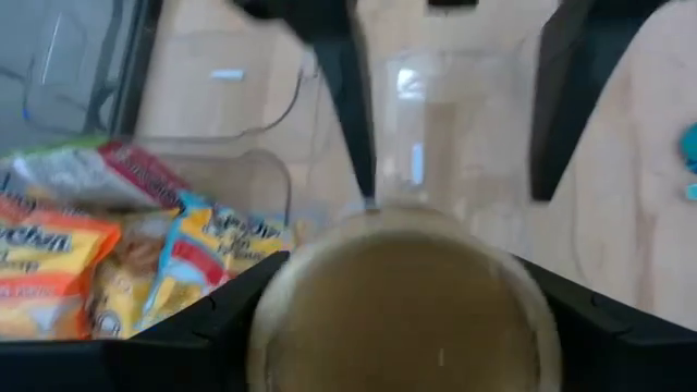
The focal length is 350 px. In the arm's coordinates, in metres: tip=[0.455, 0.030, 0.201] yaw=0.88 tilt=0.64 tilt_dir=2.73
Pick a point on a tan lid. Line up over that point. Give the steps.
Tan lid: pixel (403, 294)
Where the gripper would land: (384, 261)
Error right in the picture ≈ 0.008 m
Error up in the picture ≈ -0.010 m
Picture right, in the arm's axes = (cos(yaw), sin(yaw)) = (cos(0.88), sin(0.88)) = (0.637, 0.771)
Picture up, in the arm's axes = (-sin(yaw), cos(yaw)) = (-0.771, 0.637)
Move = error right × picture right + error up × picture up = 0.008 × (0.637, 0.771) + (-0.010) × (-0.771, 0.637) = (0.013, 0.000) m
New position = tip + move = (0.455, 0.030) + (0.013, 0.000) = (0.468, 0.030) m
Distance to move = √(0.013² + 0.000²) = 0.013 m
Lined up already (within 0.02 m)? 0.013 < 0.02, so yes
